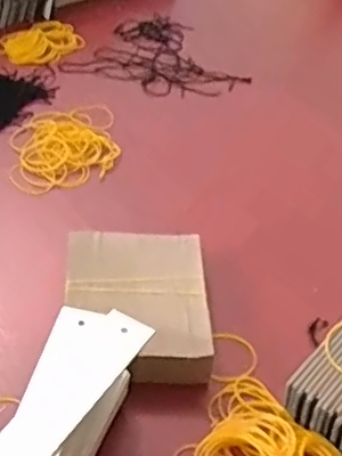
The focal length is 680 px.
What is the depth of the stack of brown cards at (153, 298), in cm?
52.6
